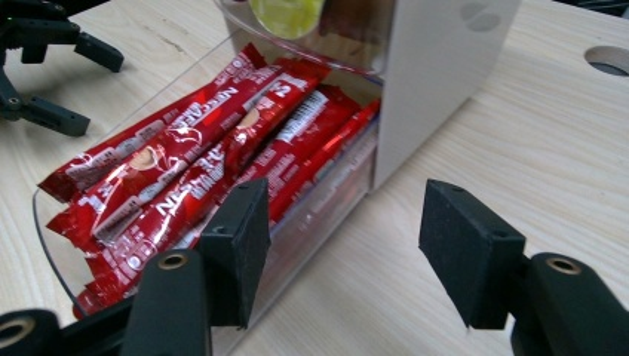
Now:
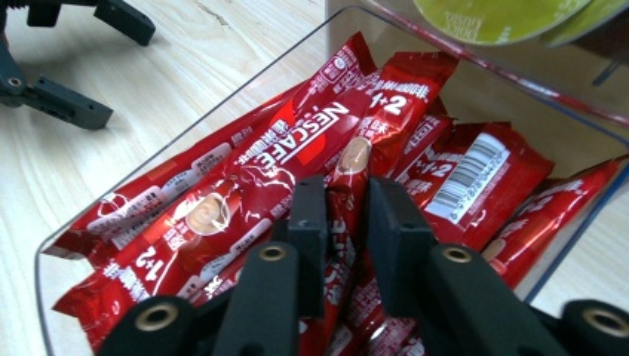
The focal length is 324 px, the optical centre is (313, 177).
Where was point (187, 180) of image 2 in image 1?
[133, 144]
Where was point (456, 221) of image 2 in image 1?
[288, 141]
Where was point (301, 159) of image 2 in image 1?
[205, 122]
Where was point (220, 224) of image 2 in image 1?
[151, 164]
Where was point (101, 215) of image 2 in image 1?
[74, 165]
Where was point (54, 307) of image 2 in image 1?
[46, 225]
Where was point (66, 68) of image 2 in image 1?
[53, 94]
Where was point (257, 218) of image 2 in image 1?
[176, 160]
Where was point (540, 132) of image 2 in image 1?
[347, 89]
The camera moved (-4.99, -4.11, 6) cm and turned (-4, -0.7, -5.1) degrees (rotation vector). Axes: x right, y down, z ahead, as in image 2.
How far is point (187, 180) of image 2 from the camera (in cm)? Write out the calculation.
Same point in image 1: (133, 144)
Lens distortion: small
Without the rotation = (133, 144) rotated by (4, 0.7, 5.1) degrees = (141, 105)
Disparity in y = 105 - 180 = -75 px
Pixels from centre = 105 - 177 = -72 px
Depth = (focal length * move down - pixels from centre * move ahead) / disparity = (324 * (-4.11) - (-72) * 6) / (-75) = (-1331.64 - (-432)) / (-75) = -899.64 / (-75) = 12.0 cm
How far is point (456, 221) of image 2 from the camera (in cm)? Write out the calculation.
Same point in image 1: (288, 141)
Lens distortion: small
Without the rotation = (288, 141) rotated by (4, 0.7, 5.1) degrees = (296, 116)
Disparity in x = 296 - 456 = -160 px
Pixels from centre = 296 - 313 = -17 px
Depth = (focal length * move right - pixels from centre * move ahead) / disparity = (324 * (-4.99) - (-17) * 6) / (-160) = (-1616.76 - (-102)) / (-160) = -1514.76 / (-160) = 9.5 cm
